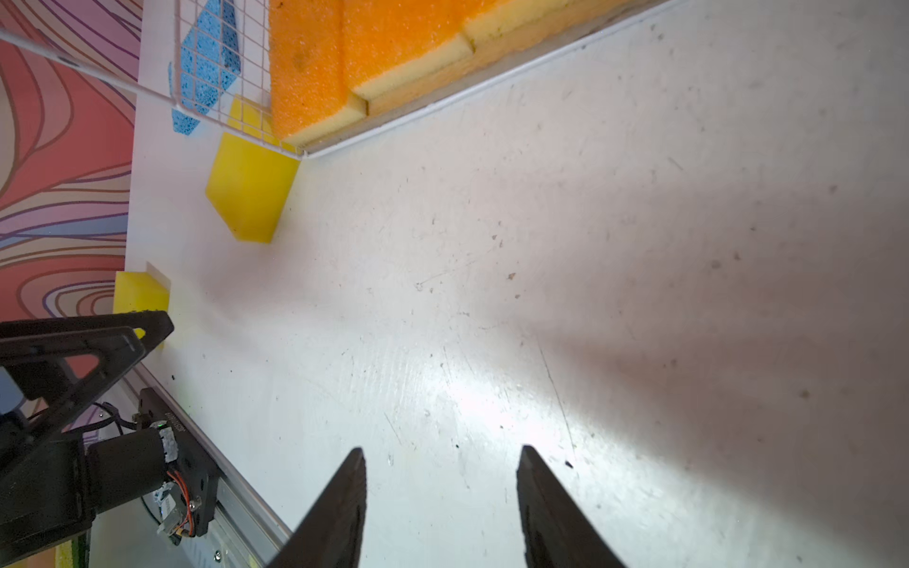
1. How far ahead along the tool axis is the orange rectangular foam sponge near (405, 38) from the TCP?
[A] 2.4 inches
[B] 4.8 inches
B
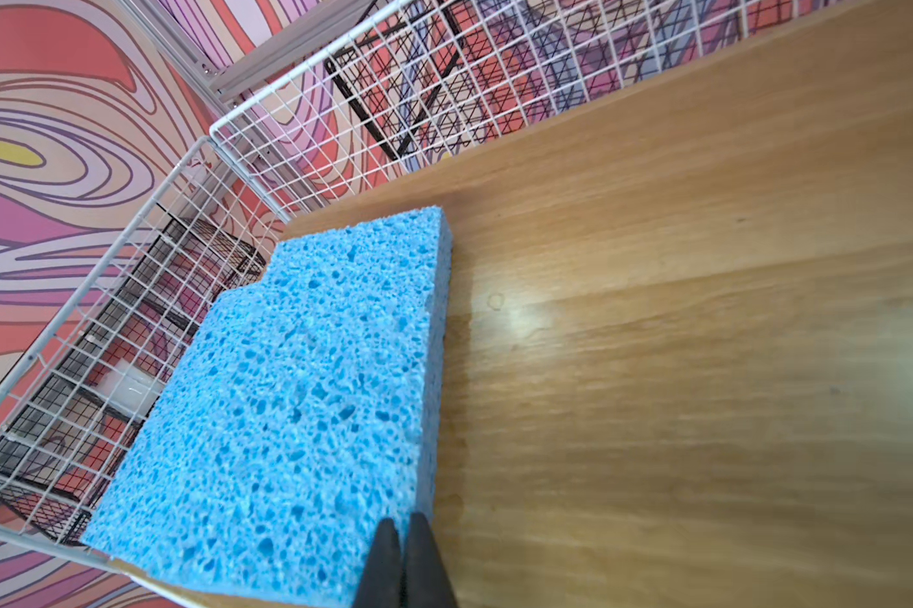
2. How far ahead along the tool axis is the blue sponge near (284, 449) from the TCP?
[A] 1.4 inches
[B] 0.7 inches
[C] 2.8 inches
A
